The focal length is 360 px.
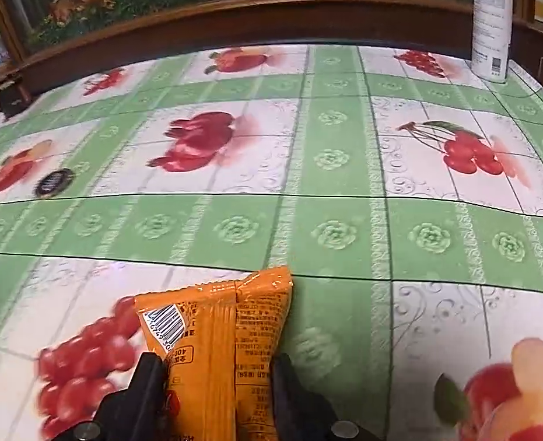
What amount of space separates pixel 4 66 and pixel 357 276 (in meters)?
0.585

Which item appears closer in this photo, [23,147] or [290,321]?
[290,321]

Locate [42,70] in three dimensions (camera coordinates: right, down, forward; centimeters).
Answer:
(-83.6, -61.7, 108.9)

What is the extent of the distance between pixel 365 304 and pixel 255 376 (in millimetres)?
67

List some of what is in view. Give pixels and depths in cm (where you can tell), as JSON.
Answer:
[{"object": "white spray bottle", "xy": [492, 9]}, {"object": "orange snack packet", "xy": [227, 371], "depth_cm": 10.2}]

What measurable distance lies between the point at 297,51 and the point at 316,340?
1.199ft

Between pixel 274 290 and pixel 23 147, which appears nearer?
pixel 274 290

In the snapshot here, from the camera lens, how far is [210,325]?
0.382 feet

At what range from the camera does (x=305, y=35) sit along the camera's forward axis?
0.989 meters

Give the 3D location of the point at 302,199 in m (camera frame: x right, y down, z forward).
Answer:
(0.018, -0.012, 0.205)

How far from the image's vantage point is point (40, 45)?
3.506 feet

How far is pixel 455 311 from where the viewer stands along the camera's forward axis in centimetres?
14.2

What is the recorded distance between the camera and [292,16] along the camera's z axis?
0.950 m

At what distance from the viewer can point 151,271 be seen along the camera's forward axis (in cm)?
17.6

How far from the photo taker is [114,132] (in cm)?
30.8

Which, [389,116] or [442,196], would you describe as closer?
[442,196]

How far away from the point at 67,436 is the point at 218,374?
51mm

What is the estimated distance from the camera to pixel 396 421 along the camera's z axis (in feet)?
0.365
